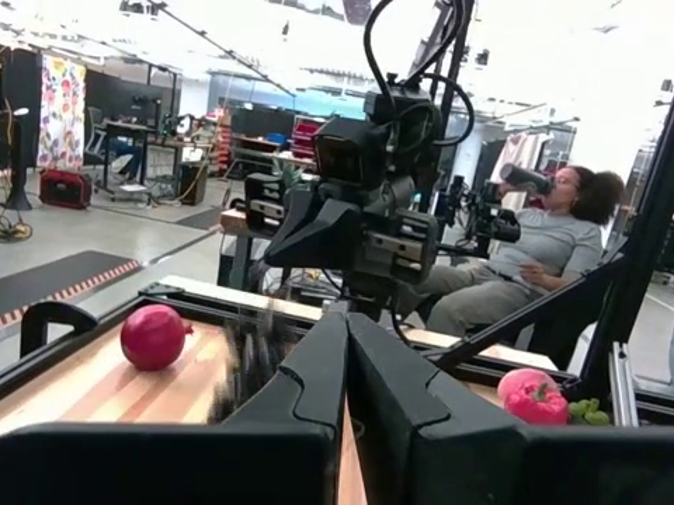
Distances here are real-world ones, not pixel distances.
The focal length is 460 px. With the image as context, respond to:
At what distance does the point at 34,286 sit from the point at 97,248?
0.906 metres

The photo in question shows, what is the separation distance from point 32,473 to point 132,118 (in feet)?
19.799

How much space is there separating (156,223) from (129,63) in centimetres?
218.9

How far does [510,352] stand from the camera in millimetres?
813

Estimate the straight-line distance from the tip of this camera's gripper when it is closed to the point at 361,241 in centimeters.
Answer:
26.4

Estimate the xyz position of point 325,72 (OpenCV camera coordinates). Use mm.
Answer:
(-146, -2087, 5273)

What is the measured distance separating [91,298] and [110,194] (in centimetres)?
286.8

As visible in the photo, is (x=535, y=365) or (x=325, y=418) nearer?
(x=325, y=418)

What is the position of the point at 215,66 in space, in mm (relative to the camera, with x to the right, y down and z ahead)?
(-1444, -2205, 5316)

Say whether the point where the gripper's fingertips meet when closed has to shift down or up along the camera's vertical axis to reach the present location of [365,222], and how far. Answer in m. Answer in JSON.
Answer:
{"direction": "up", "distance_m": 0.045}

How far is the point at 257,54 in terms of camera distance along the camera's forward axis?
17.224 feet

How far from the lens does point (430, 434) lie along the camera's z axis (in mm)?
57

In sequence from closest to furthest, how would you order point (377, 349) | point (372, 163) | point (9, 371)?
point (377, 349) → point (372, 163) → point (9, 371)

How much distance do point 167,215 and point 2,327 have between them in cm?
295.7

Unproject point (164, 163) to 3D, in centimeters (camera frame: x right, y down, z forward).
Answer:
(-214.5, -111.0, 554.7)

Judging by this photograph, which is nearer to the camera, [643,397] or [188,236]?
[643,397]

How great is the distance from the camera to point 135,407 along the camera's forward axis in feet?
1.612

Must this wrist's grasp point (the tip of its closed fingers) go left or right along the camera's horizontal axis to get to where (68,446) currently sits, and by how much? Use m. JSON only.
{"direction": "left", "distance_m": 0.024}

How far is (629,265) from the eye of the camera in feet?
2.159

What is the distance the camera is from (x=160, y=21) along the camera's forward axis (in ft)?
16.945

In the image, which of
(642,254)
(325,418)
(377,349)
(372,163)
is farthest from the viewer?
(642,254)

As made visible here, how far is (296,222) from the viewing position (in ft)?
1.213

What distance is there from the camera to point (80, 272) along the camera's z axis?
2989mm

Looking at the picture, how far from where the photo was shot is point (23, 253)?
10.269ft

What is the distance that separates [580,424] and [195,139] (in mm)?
5540

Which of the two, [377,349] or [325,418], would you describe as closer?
[325,418]

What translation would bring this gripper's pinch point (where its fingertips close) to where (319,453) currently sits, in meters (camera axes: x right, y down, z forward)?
(-0.005, -0.004, -0.074)
